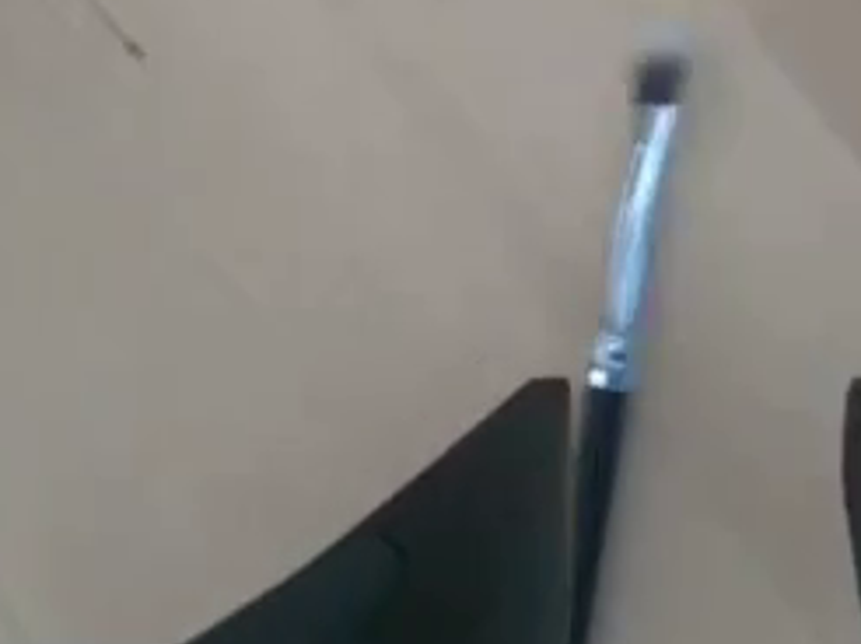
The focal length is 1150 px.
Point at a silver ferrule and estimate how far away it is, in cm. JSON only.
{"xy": [656, 113], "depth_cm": 15.9}
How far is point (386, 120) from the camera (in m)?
0.161
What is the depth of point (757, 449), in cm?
15.6
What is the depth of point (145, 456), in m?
0.160
